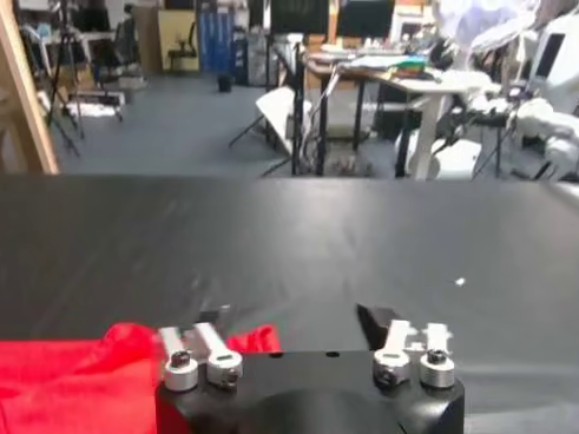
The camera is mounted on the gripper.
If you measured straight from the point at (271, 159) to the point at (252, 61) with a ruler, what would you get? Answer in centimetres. 356.7 cm
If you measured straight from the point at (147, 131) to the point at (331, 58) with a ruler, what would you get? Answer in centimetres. 203.3 cm
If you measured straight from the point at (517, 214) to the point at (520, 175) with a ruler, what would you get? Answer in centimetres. 270.3 cm
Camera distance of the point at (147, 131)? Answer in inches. 146.3 in
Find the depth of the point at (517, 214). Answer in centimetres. 48.9 cm
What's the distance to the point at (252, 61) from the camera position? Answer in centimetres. 603.5 cm
